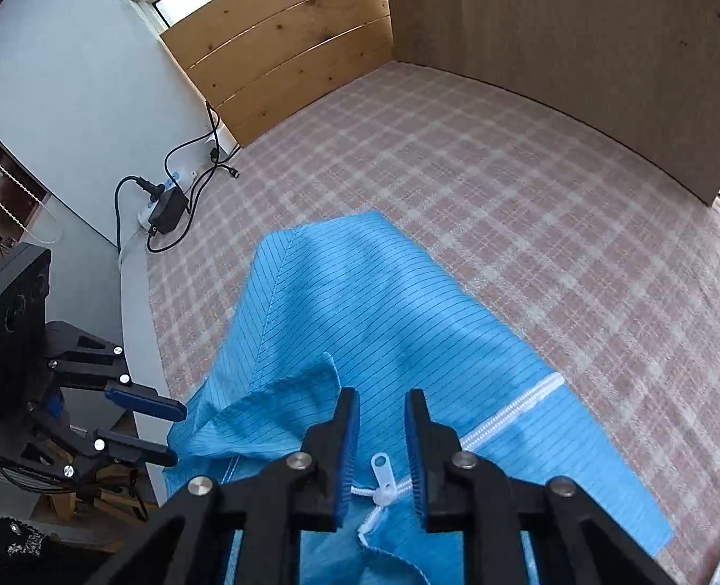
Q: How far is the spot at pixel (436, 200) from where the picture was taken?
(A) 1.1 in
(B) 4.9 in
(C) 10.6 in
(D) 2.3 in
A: C
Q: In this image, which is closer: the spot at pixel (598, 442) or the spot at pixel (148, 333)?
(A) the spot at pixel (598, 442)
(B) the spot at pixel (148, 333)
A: A
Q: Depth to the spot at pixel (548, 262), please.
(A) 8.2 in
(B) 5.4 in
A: A
